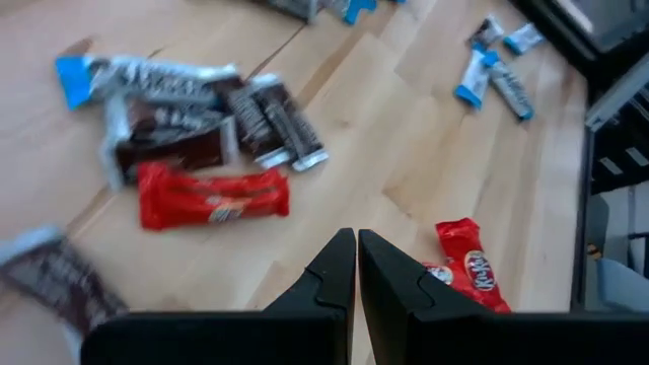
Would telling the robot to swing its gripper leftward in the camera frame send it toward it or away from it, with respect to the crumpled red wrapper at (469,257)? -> Away from it.
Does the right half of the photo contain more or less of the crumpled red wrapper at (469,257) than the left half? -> More.
